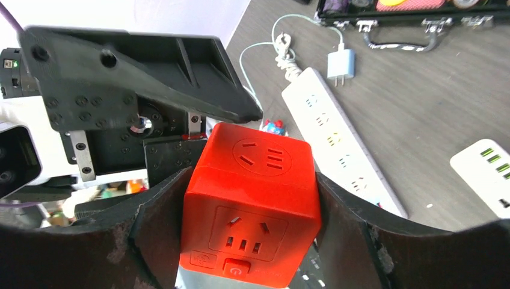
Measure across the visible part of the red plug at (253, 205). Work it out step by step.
Physical size ≈ 5.6 cm
Edges: (186, 192), (321, 220)
Size in the image = sqrt((321 - 186)^2 + (220 - 192)^2) = 138 px
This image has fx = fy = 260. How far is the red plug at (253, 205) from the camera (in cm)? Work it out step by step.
Depth = focal length * physical size / size in the image = 260 * 5.6 / 138 = 10.6 cm
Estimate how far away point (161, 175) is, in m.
0.203
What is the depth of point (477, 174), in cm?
30.3
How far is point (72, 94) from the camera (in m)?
0.150
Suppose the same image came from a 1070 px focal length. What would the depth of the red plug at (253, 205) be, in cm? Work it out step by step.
Depth = focal length * physical size / size in the image = 1070 * 5.6 / 138 = 43.4 cm
